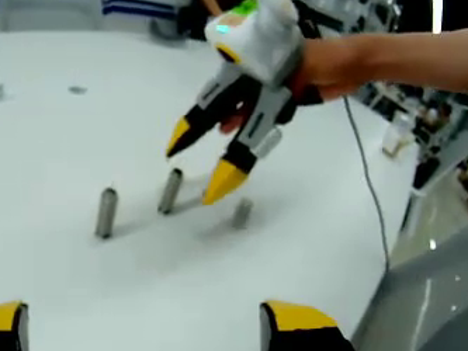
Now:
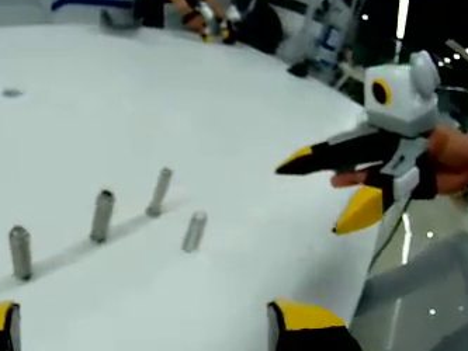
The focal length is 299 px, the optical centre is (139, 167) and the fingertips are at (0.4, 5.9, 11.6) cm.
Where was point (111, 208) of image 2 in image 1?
[179, 184]
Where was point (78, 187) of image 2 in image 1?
[144, 170]
